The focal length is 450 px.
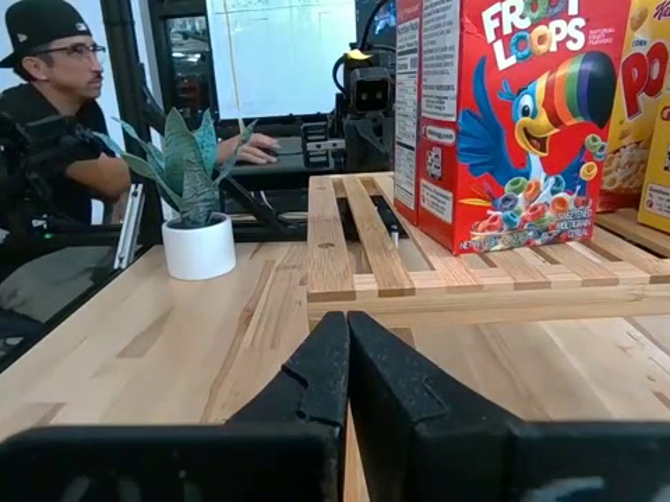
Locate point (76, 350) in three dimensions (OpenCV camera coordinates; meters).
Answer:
(-0.272, 0.105, 0.455)

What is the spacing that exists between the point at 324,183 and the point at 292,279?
10.16 inches

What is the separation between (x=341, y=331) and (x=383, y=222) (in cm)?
17.9

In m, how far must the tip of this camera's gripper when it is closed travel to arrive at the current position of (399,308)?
0.080

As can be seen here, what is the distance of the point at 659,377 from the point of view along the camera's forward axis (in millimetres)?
398

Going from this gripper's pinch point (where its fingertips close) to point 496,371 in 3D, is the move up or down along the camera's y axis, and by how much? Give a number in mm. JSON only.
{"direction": "down", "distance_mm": 89}

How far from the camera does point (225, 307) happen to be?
542 millimetres

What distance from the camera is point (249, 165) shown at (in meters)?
1.117

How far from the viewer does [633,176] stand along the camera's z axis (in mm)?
257

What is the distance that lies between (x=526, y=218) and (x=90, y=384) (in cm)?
39.0

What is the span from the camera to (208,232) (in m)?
0.610

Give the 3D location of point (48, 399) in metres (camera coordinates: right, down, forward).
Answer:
(-0.252, 0.131, 0.379)

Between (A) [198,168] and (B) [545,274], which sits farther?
(A) [198,168]

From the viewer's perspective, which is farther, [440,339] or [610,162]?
[440,339]

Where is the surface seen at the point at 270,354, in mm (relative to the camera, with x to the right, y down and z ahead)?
(-65, 103, 444)

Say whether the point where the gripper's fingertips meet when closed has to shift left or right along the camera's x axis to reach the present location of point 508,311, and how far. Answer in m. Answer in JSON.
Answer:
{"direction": "right", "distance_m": 0.067}

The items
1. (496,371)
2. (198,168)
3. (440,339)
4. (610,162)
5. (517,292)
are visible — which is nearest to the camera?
(517,292)

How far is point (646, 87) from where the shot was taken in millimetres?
240

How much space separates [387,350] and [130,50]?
72.4cm

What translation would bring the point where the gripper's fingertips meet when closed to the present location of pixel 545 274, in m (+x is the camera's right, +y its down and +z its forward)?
(0.083, -0.009, 0.084)

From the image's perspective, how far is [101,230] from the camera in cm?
80.2

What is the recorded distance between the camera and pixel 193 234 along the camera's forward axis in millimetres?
602

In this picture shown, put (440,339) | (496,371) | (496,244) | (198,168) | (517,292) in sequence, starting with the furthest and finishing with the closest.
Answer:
(198,168)
(440,339)
(496,371)
(496,244)
(517,292)

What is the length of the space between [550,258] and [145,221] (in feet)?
2.259

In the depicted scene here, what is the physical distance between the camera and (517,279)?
19.0 cm

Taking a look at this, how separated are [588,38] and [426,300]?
12.7cm

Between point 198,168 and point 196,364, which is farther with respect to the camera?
point 198,168
